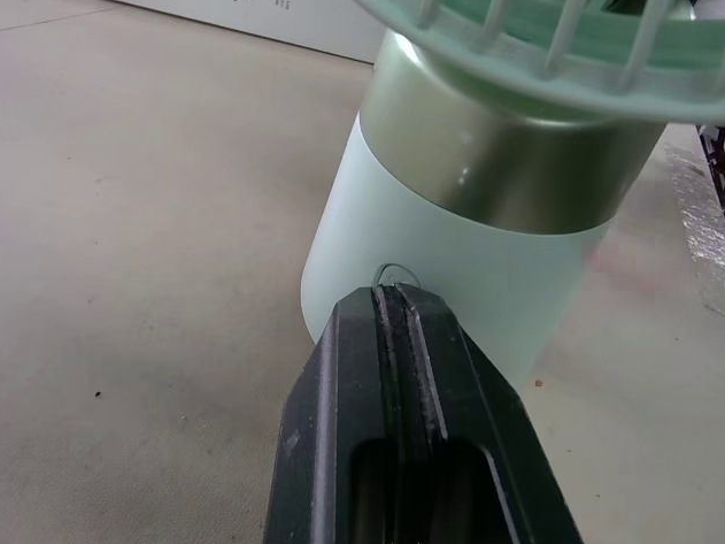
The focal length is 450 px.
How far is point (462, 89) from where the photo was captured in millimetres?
80

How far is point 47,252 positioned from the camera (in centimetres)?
12.8

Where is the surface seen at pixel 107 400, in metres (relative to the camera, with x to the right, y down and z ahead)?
(-0.058, 0.029, 0.102)

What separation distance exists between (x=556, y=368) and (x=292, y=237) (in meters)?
0.097

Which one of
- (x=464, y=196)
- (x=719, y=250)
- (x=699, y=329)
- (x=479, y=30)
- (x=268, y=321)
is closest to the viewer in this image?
(x=479, y=30)

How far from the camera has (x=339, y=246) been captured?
0.115m

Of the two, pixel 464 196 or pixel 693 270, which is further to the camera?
pixel 693 270

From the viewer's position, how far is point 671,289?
0.197 m

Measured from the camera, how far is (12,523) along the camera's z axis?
0.082m

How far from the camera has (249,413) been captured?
0.108 m

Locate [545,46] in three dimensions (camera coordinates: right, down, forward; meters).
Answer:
(0.025, -0.030, 0.060)

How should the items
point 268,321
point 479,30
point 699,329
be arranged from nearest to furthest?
1. point 479,30
2. point 268,321
3. point 699,329

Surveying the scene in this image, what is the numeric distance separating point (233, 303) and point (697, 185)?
0.312 metres

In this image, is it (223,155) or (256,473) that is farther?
(223,155)

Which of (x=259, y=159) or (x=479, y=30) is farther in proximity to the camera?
(x=259, y=159)

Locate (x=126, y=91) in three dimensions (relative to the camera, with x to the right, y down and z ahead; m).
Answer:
(-0.107, -0.082, 0.203)

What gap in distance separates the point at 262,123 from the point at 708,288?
0.723ft

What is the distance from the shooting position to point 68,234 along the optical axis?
0.135 meters

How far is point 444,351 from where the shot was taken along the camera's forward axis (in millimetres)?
69

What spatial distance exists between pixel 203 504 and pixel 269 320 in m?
0.051

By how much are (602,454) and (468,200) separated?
0.085m

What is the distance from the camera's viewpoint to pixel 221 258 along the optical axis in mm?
143

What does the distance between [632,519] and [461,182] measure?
0.095m
